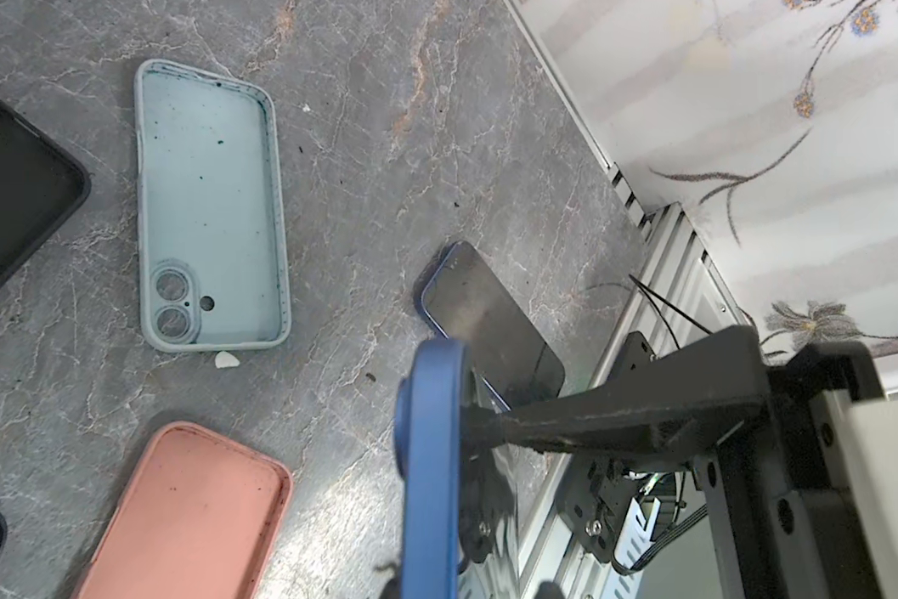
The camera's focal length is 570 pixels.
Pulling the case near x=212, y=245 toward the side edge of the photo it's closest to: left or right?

left

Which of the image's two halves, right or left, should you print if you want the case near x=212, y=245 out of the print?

right

